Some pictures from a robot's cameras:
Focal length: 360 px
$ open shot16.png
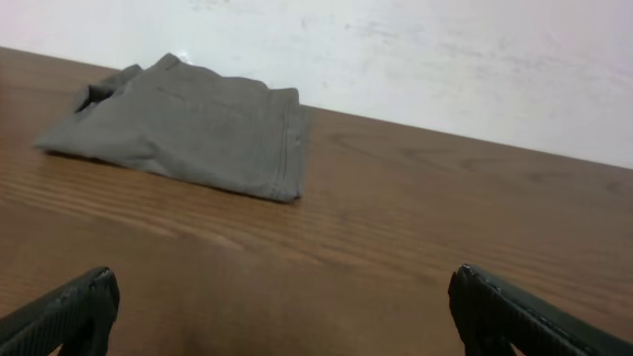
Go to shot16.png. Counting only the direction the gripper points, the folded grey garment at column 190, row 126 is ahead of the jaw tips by 32.9 centimetres.
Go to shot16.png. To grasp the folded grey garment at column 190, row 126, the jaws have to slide left.
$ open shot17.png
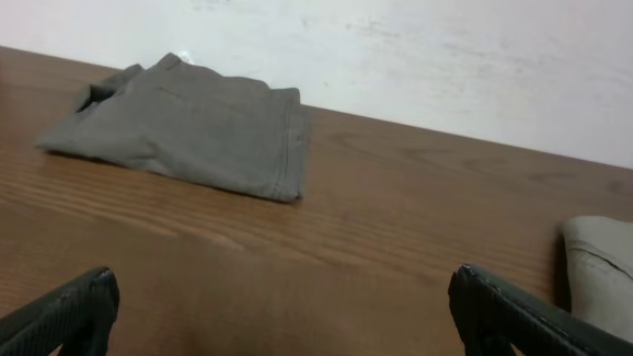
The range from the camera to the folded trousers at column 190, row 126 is 42.5 centimetres.
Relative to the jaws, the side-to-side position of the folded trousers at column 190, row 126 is 11.4 centimetres left.
